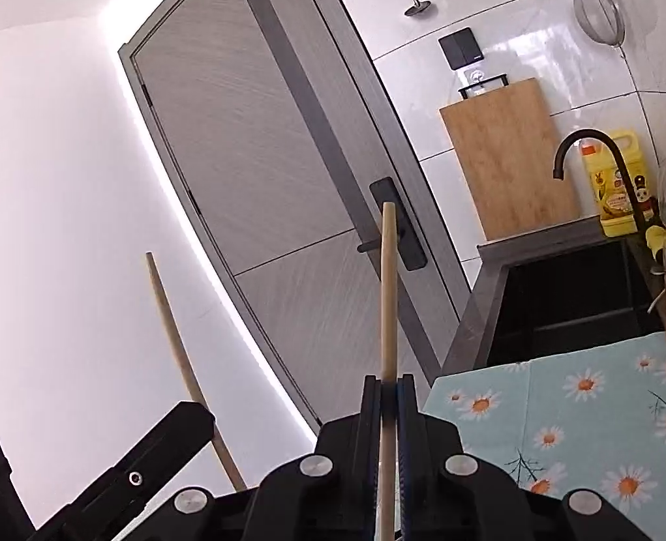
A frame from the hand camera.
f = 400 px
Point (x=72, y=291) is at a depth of 1.1 m.
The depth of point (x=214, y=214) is 1.5 m.
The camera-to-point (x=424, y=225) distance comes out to 1.1 m.
